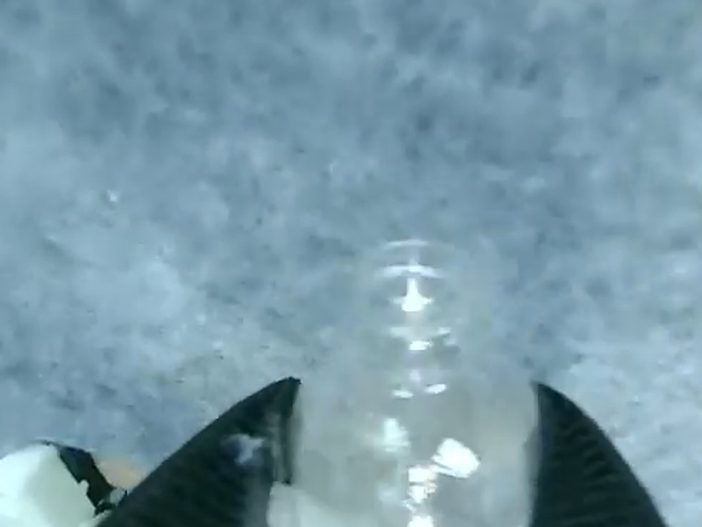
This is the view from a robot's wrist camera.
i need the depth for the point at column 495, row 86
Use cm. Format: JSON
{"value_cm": 9.1}
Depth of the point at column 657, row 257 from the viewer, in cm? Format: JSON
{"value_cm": 9.8}
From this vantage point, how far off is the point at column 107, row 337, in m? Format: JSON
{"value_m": 0.141}
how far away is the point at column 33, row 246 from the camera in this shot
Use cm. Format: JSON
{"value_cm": 13.1}
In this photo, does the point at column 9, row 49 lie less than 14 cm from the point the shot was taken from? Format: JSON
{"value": true}
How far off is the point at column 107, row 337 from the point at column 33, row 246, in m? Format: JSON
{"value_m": 0.024}
